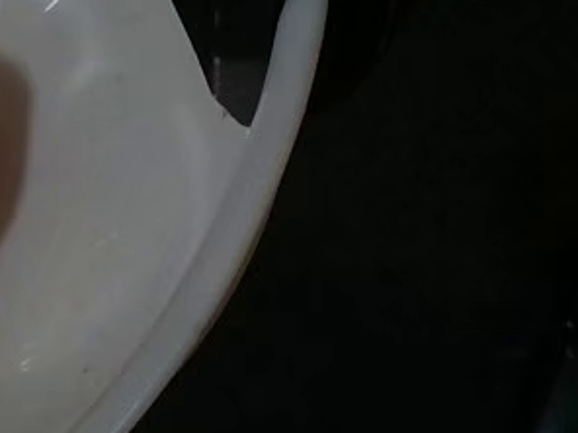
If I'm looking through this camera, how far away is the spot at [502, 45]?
Depth: 56.7 centimeters.

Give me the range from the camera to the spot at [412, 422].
51.4 centimeters or so.

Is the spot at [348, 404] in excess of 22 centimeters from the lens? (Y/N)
Y

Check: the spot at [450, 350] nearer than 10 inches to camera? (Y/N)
N

